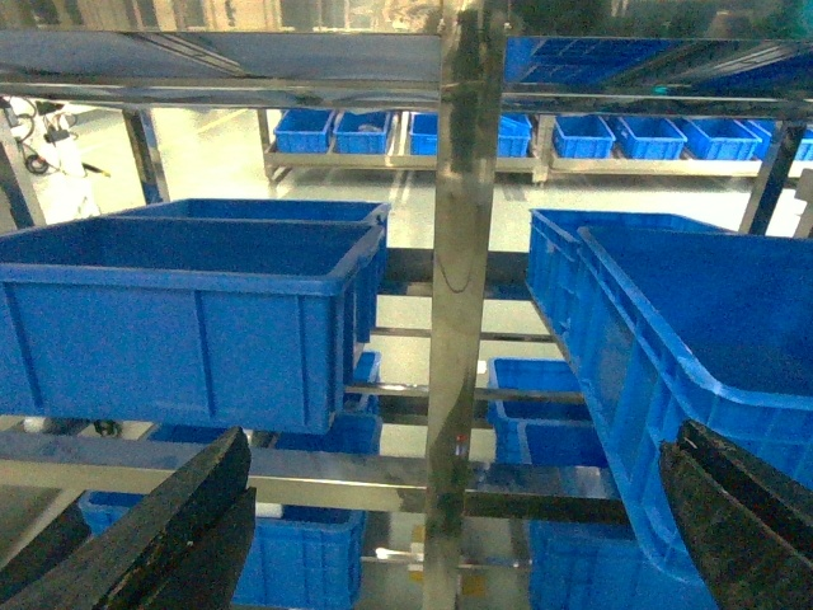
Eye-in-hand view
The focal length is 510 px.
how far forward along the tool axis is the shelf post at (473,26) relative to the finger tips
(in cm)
26 centimeters
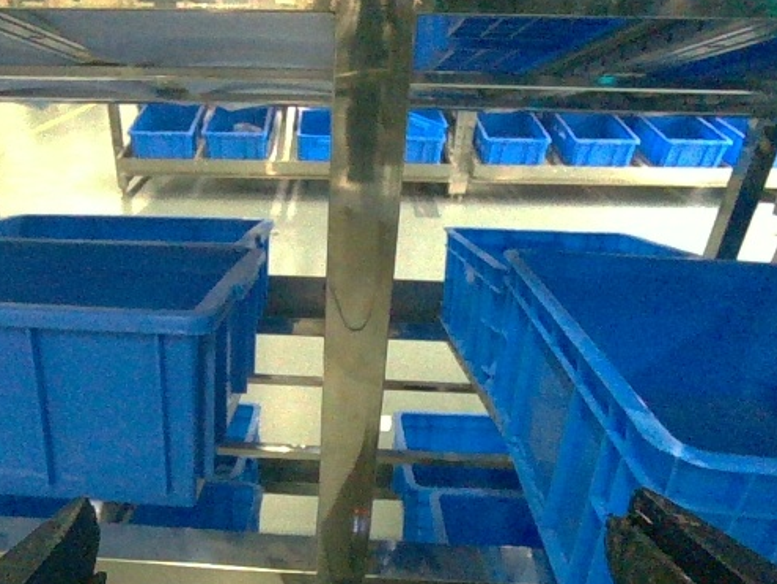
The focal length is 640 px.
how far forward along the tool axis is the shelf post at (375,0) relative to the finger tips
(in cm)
26 centimeters
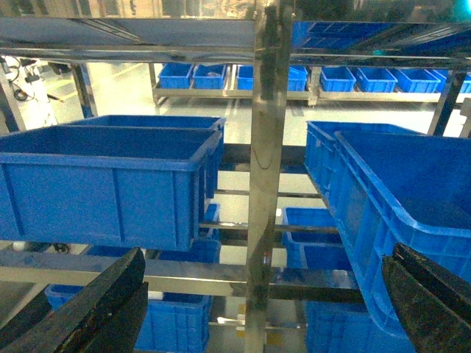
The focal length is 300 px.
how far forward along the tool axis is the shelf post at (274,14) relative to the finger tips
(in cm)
26 centimeters
